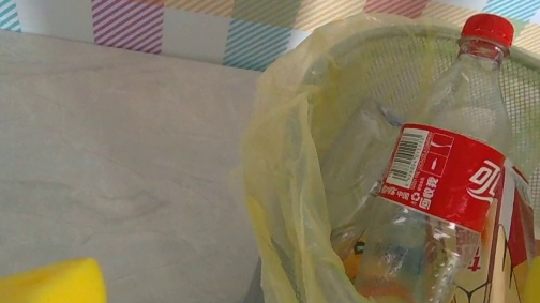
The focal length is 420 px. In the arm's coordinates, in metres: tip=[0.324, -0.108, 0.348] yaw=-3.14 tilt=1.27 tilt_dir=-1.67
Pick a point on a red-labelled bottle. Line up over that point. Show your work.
Red-labelled bottle: pixel (446, 185)
Where the gripper would land: below the picture
Gap right in the picture ≈ 0.095 m
Gap up in the picture ≈ 0.096 m
Picture right, in the arm's axes = (cos(yaw), sin(yaw)) = (cos(-3.14), sin(-3.14)) = (-1.000, -0.002)
Picture up, in the arm's axes = (-sin(yaw), cos(yaw)) = (0.002, -1.000)
Move = gap right * picture right + gap up * picture up = 0.095 * (-1.000, -0.002) + 0.096 * (0.002, -1.000) = (-0.095, -0.096) m
New position = tip + move = (0.324, -0.108) + (-0.095, -0.096) = (0.229, -0.204) m
Length of the move = sqrt((-0.095)^2 + (-0.096)^2) = 0.135 m
Already lined up (within 0.02 m)? 0.135 >= 0.02, so no
